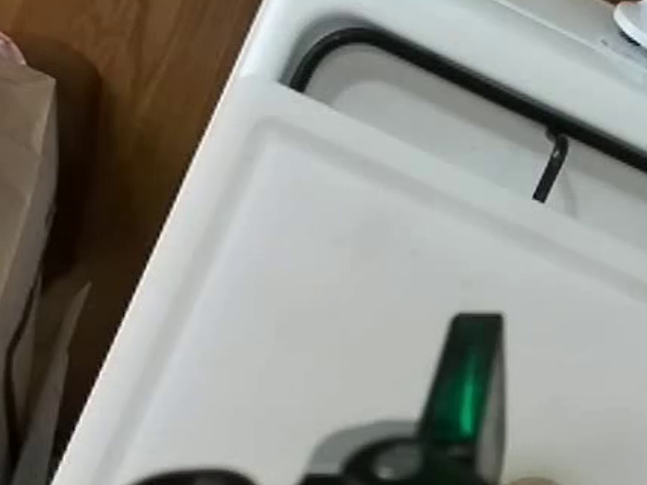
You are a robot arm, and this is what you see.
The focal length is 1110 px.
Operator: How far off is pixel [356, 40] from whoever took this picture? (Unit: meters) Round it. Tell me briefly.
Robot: The distance between the lens and pixel [356, 40] is 0.49 meters.
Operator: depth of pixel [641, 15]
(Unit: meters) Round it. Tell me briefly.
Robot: Seen from the camera, pixel [641, 15] lies at a depth of 0.54 meters.
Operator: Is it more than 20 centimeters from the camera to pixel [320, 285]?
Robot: Yep
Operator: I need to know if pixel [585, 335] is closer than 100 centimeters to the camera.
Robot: Yep
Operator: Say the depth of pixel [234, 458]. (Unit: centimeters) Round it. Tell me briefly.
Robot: The estimated depth of pixel [234, 458] from the camera is 48 centimeters.
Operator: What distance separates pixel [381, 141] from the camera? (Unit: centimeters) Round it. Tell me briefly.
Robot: Pixel [381, 141] sits 46 centimeters from the camera.
